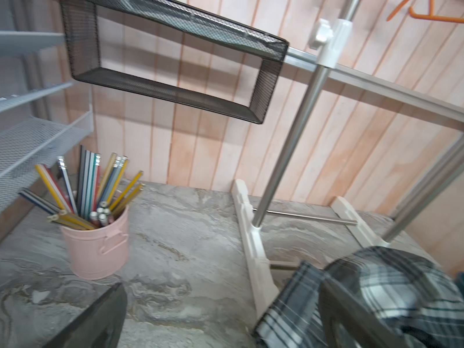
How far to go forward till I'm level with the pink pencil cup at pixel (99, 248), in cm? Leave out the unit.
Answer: 15.3
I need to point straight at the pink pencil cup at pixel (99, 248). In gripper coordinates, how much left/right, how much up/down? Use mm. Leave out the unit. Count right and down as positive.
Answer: (-184, 130)
